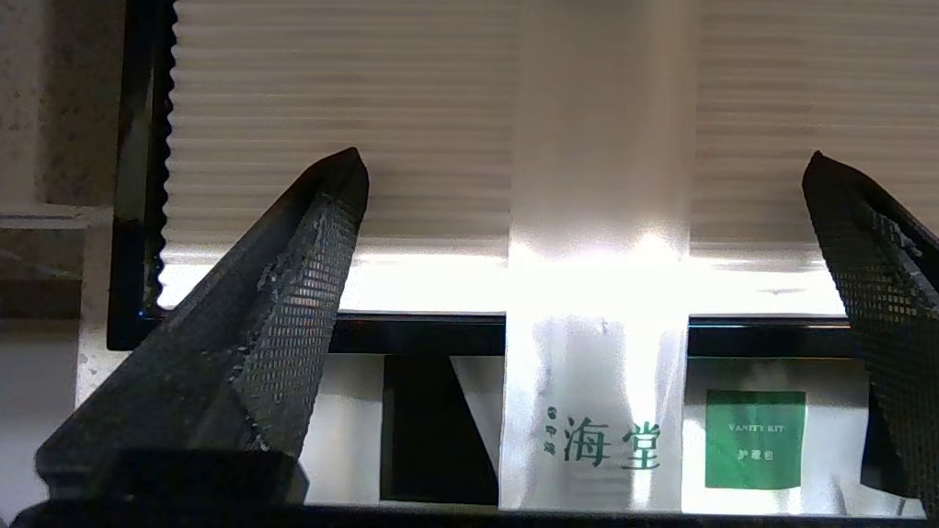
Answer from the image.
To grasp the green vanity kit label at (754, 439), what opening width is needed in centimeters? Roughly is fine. 3
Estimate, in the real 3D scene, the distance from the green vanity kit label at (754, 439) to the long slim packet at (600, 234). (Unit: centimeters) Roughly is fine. 10
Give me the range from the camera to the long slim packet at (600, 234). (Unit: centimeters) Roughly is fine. 12
